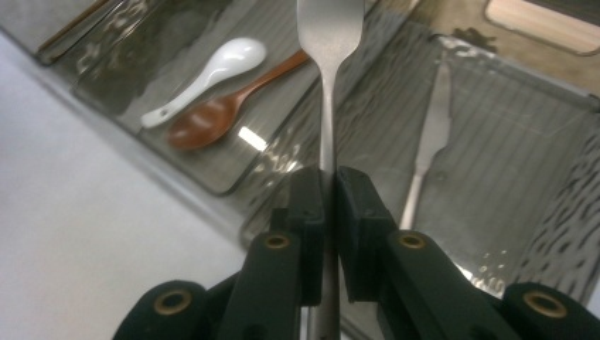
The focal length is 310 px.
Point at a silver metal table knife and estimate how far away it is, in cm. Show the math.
Location: (437, 119)
Edges: (421, 140), (444, 146)
Size in pixels = √((444 - 421)² + (146 - 140)²) = 24 px
Real size ≈ 1.9 cm
Distance = focal length · real size / size in pixels = 310 · 1.9 / 24 = 24.5 cm
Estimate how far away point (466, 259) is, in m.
0.220
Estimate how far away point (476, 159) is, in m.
0.245
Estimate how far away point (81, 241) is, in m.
0.260
